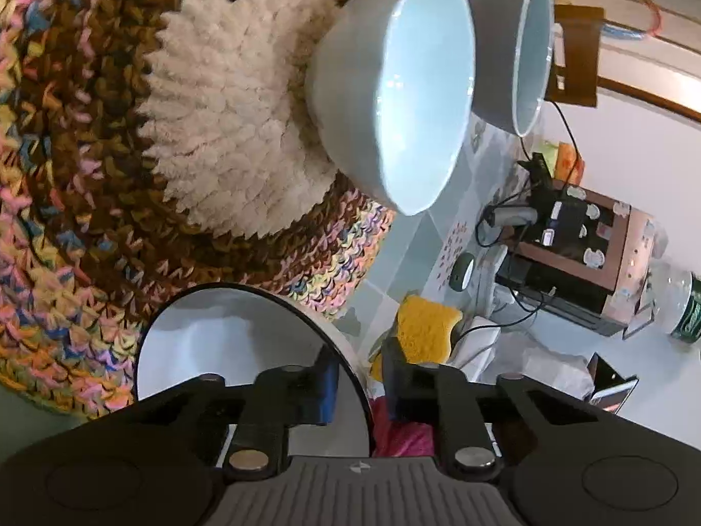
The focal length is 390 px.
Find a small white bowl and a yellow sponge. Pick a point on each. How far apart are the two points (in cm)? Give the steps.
Small white bowl: pixel (382, 72), depth ≈ 11.8 cm
Yellow sponge: pixel (424, 322), depth ≈ 40.2 cm
Difference in the image plane ≈ 14.3 cm
Depth difference = 40.2 − 11.8 = 28.4 cm
Distance = √(difference in the image plane² + depth difference²) = √(14.3² + 28.4²) = 31.8 cm
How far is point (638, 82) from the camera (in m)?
1.997
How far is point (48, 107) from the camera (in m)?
0.084
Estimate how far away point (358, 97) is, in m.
0.130
